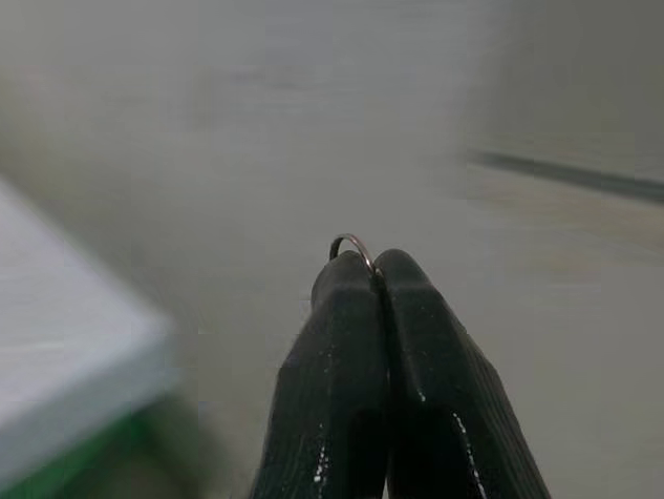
- the depth at the point at (517, 180)?
A. 12.0 centimeters B. 30.3 centimeters C. 19.1 centimeters
- C
- the depth at the point at (345, 292)?
A. 34.1 centimeters B. 15.8 centimeters C. 73.6 centimeters D. 7.3 centimeters
- D
- the depth at the point at (425, 294)?
A. 0.8 centimeters B. 7.4 centimeters C. 1.7 centimeters D. 3.5 centimeters
- B
- the depth at the point at (580, 178)?
A. 17.2 centimeters B. 34.8 centimeters
- A
